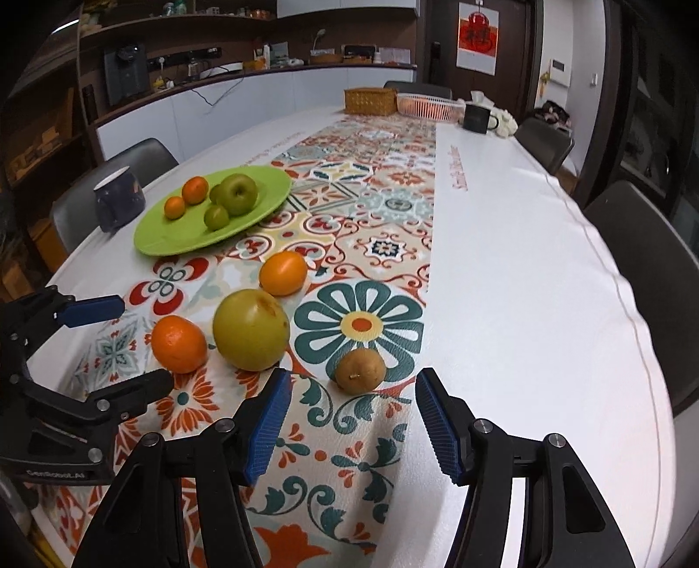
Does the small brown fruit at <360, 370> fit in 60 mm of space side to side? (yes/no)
yes
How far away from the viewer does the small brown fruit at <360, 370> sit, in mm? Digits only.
139
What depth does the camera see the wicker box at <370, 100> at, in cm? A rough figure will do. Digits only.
72
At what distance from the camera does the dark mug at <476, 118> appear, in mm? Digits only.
644
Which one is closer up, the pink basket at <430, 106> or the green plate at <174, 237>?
green plate
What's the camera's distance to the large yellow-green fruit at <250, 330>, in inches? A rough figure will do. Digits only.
5
